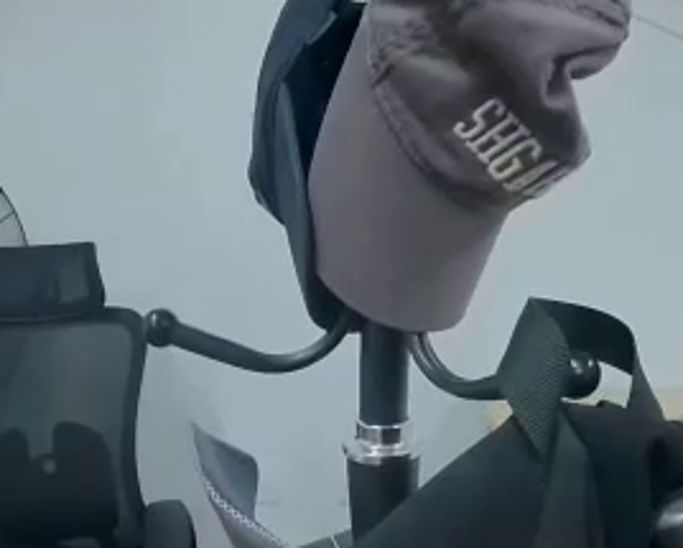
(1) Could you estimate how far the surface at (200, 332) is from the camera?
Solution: 24.1 centimetres
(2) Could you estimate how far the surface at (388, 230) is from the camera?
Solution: 19.5 centimetres
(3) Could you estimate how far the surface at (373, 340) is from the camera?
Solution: 23.2 centimetres
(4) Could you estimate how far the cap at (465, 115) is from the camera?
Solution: 16.2 centimetres
